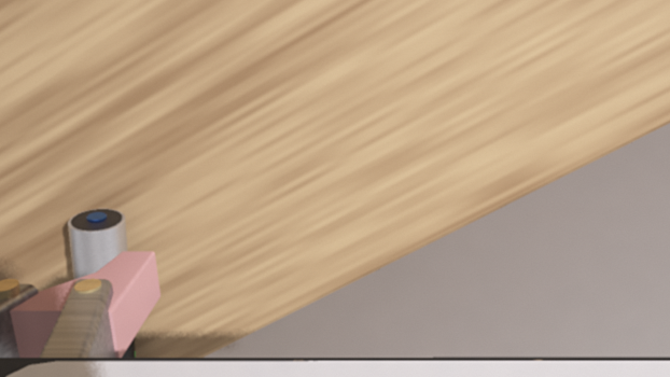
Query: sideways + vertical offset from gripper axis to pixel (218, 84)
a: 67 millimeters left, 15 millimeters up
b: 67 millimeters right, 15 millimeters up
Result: a: 67 millimeters left, 15 millimeters up
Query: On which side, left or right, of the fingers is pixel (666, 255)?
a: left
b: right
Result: b: right
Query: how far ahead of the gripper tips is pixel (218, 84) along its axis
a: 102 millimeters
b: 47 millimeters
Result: a: 102 millimeters
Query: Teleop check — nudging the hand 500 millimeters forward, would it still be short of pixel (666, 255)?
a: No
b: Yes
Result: a: No
